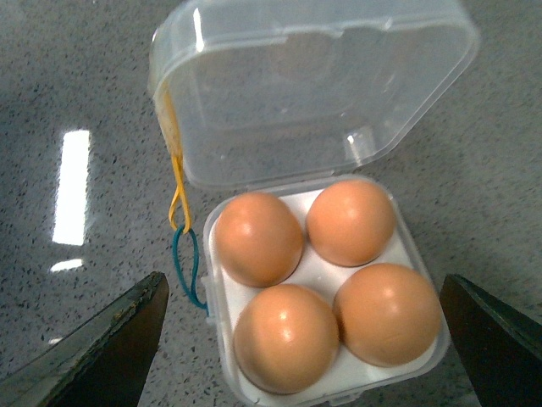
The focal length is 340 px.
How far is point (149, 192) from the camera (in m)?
0.214
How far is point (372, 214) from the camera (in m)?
0.147
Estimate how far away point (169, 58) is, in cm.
8.9
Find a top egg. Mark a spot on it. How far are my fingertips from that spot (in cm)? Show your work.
Where the fingertips would meet: at (297, 283), depth ≈ 10.0 cm
Top egg: at (258, 235), depth ≈ 14.0 cm
Ahead = object depth − fingertip depth = 14.0 − 10.0 = 4.0 cm
Right of the fingertips ≈ -1.3 cm
Down from the fingertips ≈ -1.1 cm
Total distance = √(ahead² + right² + down²) = √(4.0² + (-1.3)² + (-1.1)²) = 4.3 cm
